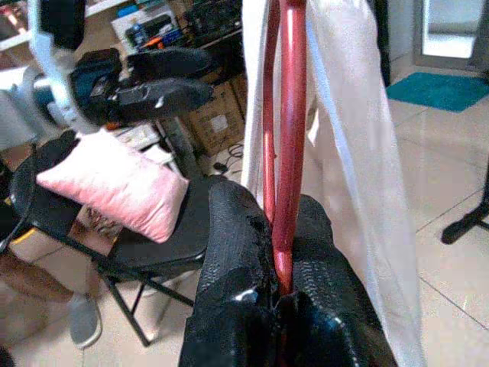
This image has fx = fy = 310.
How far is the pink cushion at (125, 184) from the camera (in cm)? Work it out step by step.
Real size ≈ 33.7 cm
Endpoints: (68, 156), (178, 210)
Size in pixels = √((178 − 68)² + (210 − 156)²) = 123 px
Distance from the camera = focal length × real size ÷ size in pixels = 310 × 33.7 ÷ 123 = 84.9 cm
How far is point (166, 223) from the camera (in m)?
0.90
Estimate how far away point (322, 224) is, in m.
0.08
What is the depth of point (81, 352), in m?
1.18
